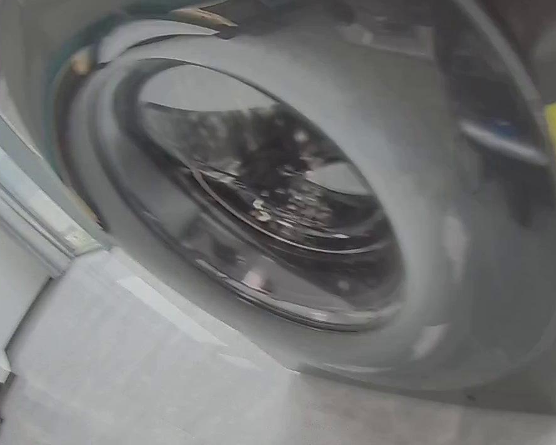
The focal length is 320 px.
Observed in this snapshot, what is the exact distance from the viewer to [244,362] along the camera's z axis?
817mm

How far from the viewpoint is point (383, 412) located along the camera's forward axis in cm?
50.6

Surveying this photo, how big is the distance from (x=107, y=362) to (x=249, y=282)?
1261mm

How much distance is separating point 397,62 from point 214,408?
33.68 inches

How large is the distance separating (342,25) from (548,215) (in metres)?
0.15

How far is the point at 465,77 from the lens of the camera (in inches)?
5.23

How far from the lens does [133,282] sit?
5.705ft

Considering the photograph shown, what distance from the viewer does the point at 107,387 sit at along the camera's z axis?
1159 mm

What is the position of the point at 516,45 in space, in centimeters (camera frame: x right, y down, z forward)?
(9.3, -8.1, 10.8)

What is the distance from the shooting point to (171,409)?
852 mm

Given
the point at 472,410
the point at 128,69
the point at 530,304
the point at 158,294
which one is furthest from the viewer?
the point at 158,294

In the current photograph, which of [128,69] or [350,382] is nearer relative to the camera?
[128,69]

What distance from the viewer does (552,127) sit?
11.8cm

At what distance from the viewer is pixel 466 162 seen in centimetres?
16.0

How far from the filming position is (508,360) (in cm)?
26.4

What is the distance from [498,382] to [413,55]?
0.40 m

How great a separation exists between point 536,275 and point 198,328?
3.397 feet

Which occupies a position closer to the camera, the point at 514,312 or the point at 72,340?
the point at 514,312

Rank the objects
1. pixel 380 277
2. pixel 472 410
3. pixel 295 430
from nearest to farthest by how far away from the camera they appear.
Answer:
pixel 380 277 < pixel 472 410 < pixel 295 430

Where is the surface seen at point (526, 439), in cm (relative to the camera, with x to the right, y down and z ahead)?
(37.0, 32.3, 32.5)

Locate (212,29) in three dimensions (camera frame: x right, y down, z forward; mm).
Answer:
(-41, -111, 181)

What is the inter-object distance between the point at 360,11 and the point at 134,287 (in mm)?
1788
